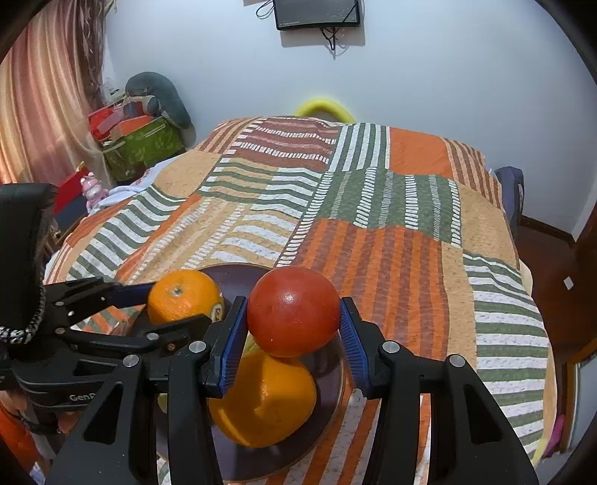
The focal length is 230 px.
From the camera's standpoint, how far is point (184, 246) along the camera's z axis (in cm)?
27.8

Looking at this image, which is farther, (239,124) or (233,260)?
(239,124)

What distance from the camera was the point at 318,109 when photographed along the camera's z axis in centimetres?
103.2

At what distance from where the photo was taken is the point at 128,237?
0.289 m

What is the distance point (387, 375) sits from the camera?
0.064 metres

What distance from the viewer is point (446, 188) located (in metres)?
0.273

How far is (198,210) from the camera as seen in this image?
32.6 centimetres

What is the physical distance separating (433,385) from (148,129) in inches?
63.96

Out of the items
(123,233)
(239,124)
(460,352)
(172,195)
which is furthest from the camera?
(239,124)

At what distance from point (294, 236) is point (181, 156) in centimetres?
32.0

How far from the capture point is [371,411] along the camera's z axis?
132mm

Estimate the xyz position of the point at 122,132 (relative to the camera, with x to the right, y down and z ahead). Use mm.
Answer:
(-1003, -682, 966)

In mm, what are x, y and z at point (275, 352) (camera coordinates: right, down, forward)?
(-8, 51, 103)

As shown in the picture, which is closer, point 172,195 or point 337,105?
point 172,195

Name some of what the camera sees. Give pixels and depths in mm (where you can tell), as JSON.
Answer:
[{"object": "red tomato", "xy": [294, 311], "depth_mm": 95}, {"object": "patchwork quilt", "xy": [392, 243], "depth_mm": 237}, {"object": "dark screen", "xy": [317, 14]}]

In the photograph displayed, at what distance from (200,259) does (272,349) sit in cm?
18.6

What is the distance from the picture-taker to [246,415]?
3.74 inches

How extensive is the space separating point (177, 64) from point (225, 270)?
1580mm
